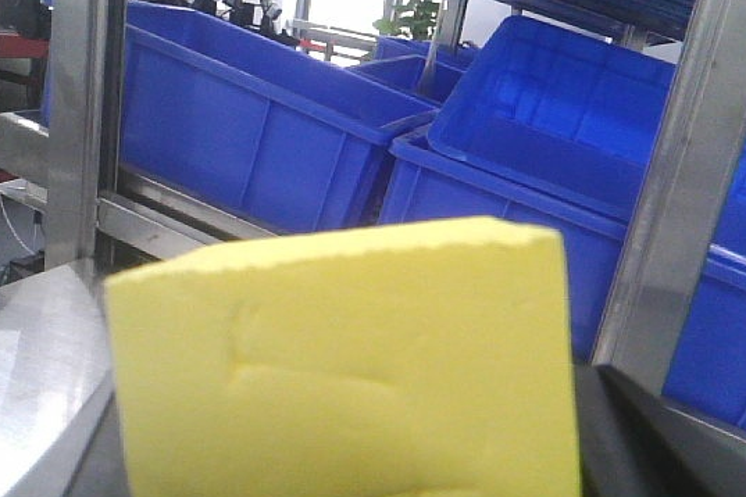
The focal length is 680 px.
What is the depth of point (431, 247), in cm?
7.4
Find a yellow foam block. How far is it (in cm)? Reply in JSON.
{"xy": [347, 376], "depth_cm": 7.6}
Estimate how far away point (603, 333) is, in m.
0.64
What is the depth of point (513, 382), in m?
0.08
